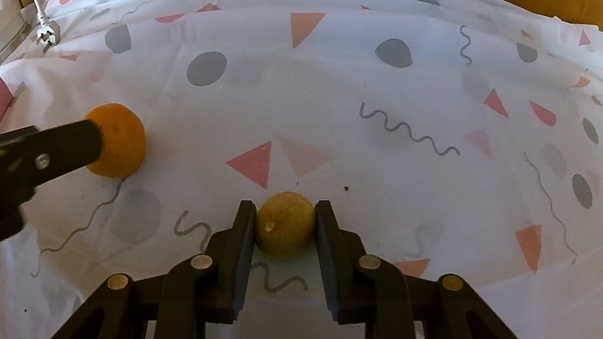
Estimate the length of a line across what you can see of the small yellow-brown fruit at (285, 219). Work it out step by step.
Real size ≈ 2.8 cm
Endpoints: (285, 191), (285, 259)
Size in the image = 259 − 191 = 68 px
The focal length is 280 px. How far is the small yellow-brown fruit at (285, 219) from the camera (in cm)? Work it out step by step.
Distance from the camera = focal length × real size / size in the image = 280 × 2.8 / 68 = 11.5 cm
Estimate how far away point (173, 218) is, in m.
0.124
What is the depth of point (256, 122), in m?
0.161
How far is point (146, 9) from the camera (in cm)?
25.6
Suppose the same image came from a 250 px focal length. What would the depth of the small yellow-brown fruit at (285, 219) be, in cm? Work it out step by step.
Distance from the camera = focal length × real size / size in the image = 250 × 2.8 / 68 = 10.3 cm
